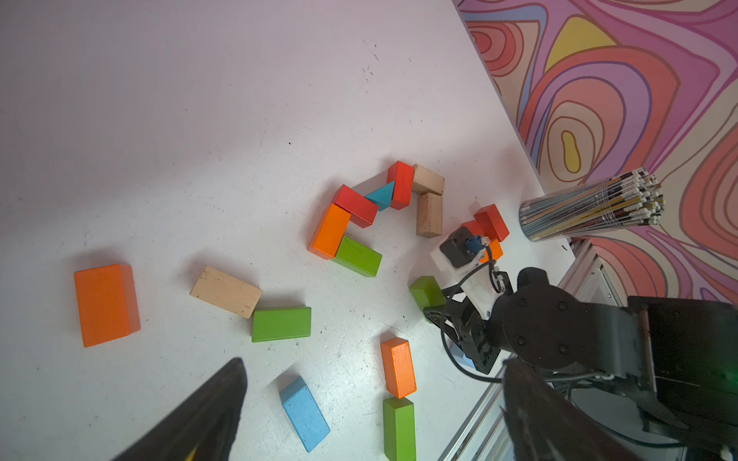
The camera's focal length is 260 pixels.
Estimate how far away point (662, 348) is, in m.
0.20
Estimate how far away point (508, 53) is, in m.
0.59
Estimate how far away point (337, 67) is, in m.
0.40
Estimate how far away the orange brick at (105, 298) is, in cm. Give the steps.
Real size ≈ 5.8 cm
Endpoints: (101, 267), (112, 339)
Apparent size = √((112 − 101)² + (339 − 267)²) = 73 px
Distance = focal length × real size / apparent size = 260 × 5.8 / 73 = 20.7 cm
